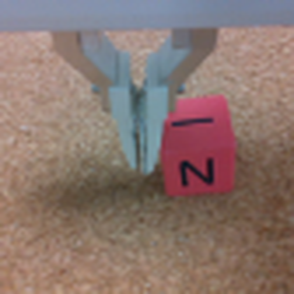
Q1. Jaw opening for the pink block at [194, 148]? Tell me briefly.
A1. Something like 1.2 inches.

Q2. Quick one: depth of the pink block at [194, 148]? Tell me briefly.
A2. Roughly 6.5 inches.

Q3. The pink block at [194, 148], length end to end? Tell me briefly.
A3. It measures roughly 1.8 inches.

